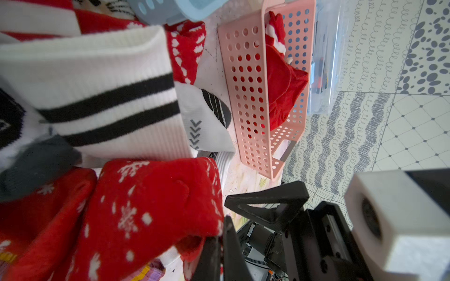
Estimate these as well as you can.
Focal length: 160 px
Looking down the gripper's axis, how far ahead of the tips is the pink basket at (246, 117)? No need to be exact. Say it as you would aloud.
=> two hundred nine millimetres
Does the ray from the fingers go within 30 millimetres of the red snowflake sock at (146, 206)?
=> no
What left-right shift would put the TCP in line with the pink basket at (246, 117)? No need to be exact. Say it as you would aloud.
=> right: forty-four millimetres
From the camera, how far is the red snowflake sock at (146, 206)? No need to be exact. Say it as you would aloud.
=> ninety-one millimetres
